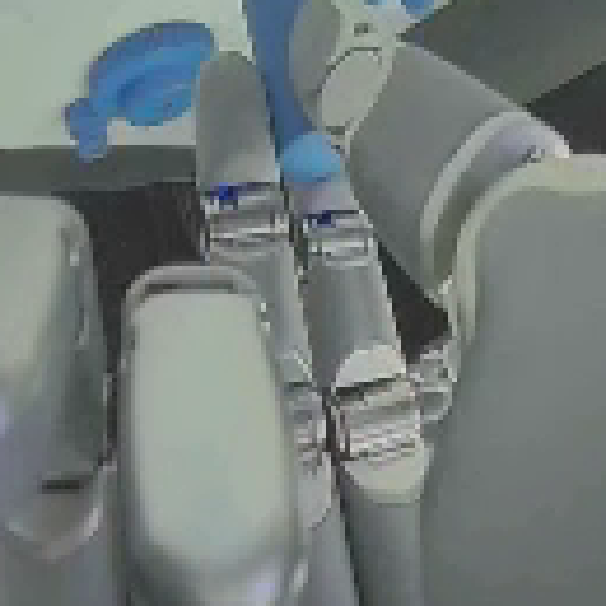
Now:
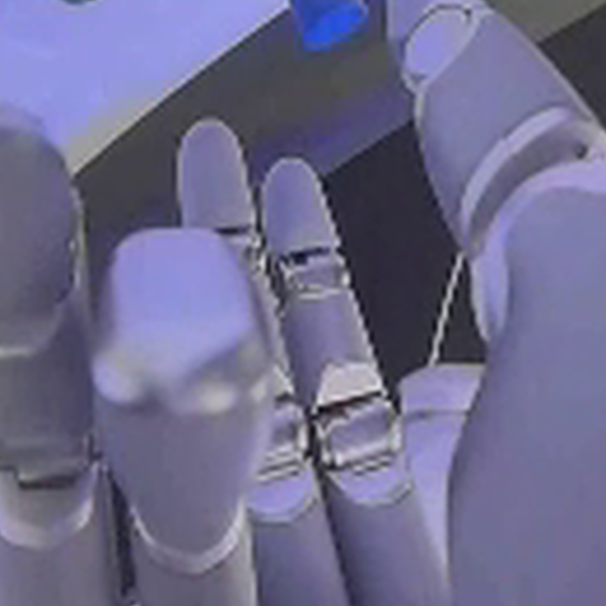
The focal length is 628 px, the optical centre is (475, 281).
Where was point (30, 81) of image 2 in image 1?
out of view
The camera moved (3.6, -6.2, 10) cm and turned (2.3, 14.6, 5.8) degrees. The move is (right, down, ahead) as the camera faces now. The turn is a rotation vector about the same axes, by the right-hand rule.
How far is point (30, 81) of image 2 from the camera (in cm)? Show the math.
In image 1: out of view, so can't triangulate
Depth: about 15.7 cm
